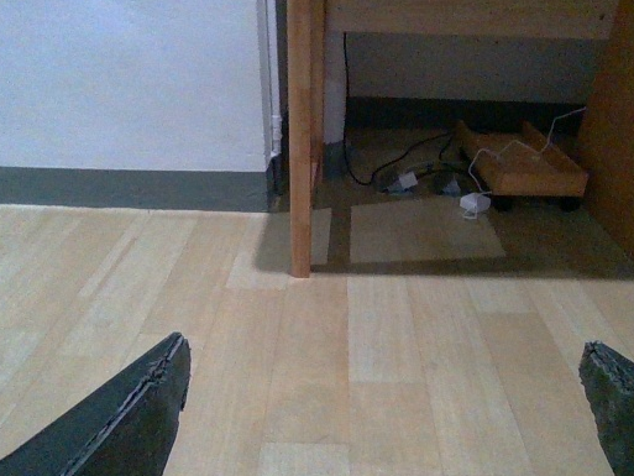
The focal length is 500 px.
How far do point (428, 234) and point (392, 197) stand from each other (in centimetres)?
22.7

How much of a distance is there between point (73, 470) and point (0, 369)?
903mm

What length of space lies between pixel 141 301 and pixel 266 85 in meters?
0.549

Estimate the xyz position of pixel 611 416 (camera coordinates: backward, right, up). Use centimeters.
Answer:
(-8.6, 5.4, -3.2)

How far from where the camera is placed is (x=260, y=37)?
1.060 meters

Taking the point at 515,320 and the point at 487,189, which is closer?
the point at 515,320

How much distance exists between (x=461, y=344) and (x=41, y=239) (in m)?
0.963

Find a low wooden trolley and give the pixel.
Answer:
(520, 166)

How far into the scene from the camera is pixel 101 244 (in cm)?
115.0

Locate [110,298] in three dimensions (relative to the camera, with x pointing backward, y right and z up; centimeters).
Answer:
(-97.4, -40.1, -11.8)

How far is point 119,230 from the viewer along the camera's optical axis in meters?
1.203

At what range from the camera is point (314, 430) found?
0.703 m

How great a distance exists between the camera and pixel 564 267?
1.068 metres

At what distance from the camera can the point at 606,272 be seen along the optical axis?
105.3 cm

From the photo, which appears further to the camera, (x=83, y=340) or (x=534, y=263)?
(x=534, y=263)

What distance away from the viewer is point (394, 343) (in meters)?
0.863

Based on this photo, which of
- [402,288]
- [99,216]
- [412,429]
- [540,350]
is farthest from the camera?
[99,216]

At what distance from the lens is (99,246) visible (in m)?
1.139
